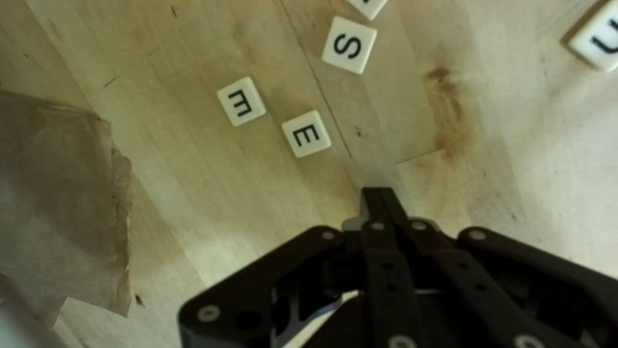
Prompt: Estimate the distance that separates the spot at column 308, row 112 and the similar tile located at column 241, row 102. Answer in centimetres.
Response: Roughly 3.2 cm.

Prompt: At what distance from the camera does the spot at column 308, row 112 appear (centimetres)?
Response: 16.6 cm from the camera.

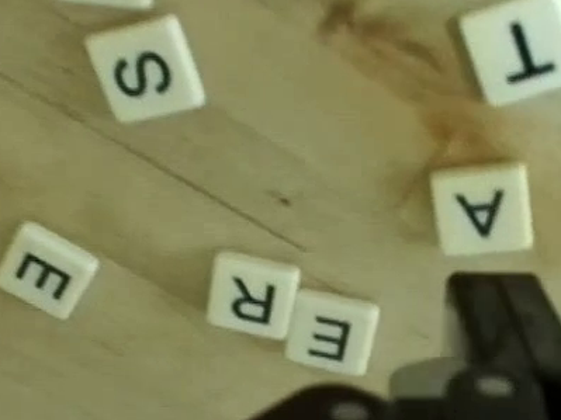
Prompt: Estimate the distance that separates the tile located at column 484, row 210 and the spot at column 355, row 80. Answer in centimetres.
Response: Roughly 3.7 cm.

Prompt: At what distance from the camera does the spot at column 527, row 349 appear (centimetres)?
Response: 13.9 cm from the camera.

